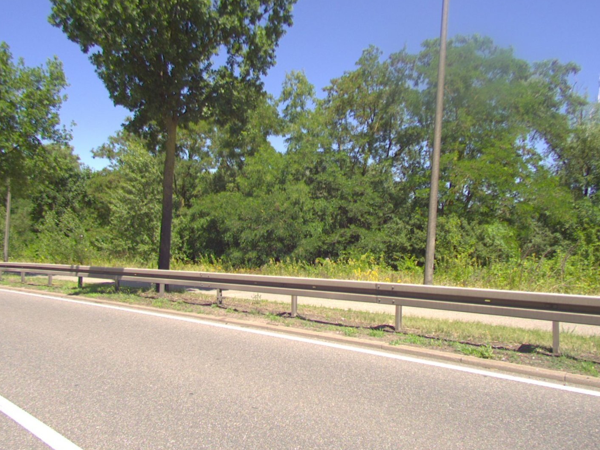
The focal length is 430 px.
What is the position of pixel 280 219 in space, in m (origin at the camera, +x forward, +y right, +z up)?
(20.23, -0.96, 0.28)

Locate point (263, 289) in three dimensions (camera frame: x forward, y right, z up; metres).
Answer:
(7.52, -0.65, -1.12)

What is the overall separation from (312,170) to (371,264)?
698 cm

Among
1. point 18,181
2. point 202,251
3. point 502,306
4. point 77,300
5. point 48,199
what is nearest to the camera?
point 502,306

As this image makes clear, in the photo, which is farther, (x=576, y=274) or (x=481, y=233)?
(x=481, y=233)

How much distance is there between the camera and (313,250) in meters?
20.0

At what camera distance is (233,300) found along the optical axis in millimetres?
9902

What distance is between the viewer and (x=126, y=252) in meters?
23.5

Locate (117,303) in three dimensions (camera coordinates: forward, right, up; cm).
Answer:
(940, -413, -174)

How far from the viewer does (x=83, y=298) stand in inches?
414

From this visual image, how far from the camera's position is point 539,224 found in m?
22.6

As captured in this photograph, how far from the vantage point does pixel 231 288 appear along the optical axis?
26.2 feet

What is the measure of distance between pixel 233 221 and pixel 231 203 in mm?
1183

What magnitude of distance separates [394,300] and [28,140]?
1861 centimetres

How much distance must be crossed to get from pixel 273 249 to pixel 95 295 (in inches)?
467

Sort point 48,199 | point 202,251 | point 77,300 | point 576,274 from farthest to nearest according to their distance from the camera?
point 48,199 → point 202,251 → point 576,274 → point 77,300

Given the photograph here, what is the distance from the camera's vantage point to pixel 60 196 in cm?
4259

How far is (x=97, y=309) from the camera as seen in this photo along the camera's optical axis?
29.5 ft

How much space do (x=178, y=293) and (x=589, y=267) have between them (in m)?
11.8

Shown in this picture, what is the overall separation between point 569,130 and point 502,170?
402cm

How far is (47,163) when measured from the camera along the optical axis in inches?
687

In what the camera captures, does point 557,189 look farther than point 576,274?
Yes

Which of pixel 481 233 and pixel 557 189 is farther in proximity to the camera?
pixel 557 189
